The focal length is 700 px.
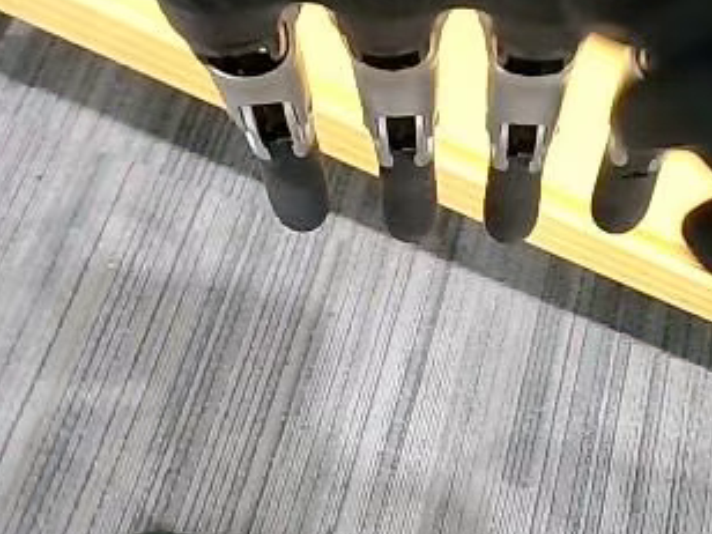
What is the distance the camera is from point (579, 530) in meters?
0.576

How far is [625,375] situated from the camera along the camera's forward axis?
0.631 metres

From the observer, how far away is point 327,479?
548 mm

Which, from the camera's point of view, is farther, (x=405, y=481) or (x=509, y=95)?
(x=405, y=481)

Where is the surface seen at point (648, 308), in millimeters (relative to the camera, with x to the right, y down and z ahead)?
(291, 40, 659)

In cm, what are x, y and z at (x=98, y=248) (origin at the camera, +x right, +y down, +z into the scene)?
(-19.2, -1.2, 57.4)

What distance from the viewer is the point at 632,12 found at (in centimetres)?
6.0

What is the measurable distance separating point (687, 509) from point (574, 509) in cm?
12.2

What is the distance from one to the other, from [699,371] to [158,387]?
1.645ft

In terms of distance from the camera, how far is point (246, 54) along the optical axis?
114 mm

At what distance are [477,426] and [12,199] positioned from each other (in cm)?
40.3

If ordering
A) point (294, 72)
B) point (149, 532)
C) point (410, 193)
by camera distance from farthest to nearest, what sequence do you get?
point (149, 532)
point (410, 193)
point (294, 72)

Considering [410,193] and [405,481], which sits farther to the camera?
[405,481]

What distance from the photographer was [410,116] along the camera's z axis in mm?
145

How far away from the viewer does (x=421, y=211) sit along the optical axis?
0.175 m

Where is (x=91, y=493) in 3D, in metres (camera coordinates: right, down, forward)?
(-0.187, 0.164, 0.518)

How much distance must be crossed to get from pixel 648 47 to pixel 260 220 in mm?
553

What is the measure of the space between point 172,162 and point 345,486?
0.974 feet

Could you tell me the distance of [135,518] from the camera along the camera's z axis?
1.695 feet

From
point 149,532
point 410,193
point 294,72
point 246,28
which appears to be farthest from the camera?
point 149,532

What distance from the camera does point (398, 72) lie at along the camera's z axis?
5.13 inches

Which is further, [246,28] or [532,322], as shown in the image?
[532,322]

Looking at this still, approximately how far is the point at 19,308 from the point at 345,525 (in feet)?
0.953
